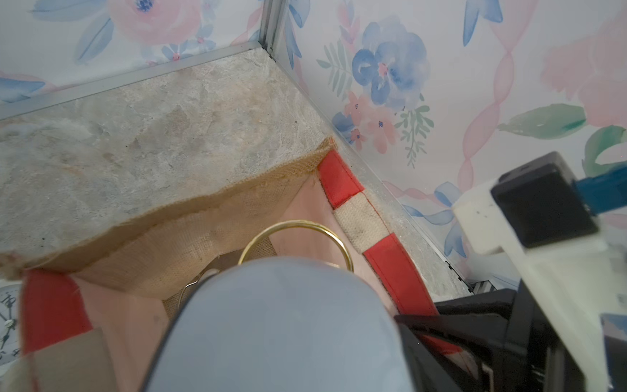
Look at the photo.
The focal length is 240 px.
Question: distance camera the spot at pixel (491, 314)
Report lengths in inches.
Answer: 6.0 inches

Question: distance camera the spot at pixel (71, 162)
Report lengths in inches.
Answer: 13.1 inches

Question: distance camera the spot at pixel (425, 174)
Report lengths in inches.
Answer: 19.6 inches

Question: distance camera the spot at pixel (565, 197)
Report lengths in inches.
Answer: 3.8 inches

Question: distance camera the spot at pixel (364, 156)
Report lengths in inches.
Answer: 21.4 inches

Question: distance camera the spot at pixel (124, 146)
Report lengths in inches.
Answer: 14.4 inches

